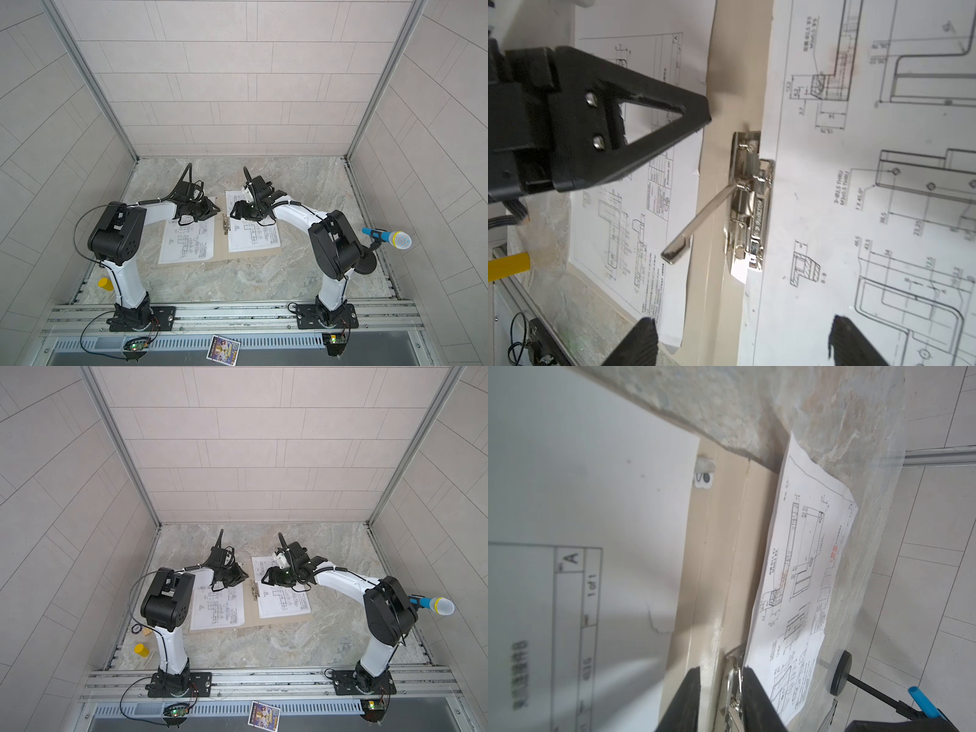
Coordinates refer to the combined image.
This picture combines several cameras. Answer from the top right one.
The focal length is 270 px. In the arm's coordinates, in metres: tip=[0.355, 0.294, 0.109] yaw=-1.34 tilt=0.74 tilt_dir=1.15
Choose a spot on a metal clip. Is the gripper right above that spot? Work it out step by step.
Metal clip: pixel (748, 193)
Going straight down, the gripper lands at: (825, 256)
Error right in the image ≈ -0.054 m
Error up in the image ≈ 0.032 m
Image right, in the arm's axes = (cos(yaw), sin(yaw)) = (cos(-1.34), sin(-1.34)) = (0.229, -0.973)
Image up, in the arm's axes = (-sin(yaw), cos(yaw)) = (0.973, 0.229)
Move = error right · image right + error up · image up = -0.054 · (0.229, -0.973) + 0.032 · (0.973, 0.229) = (0.019, 0.060) m
Goal = tip + move = (0.355, 0.294) + (0.019, 0.060) = (0.374, 0.354) m
Length of the move = √(0.019² + 0.060²) = 0.063 m
Lined up (within 0.02 m)? 0.063 ≥ 0.02, so no
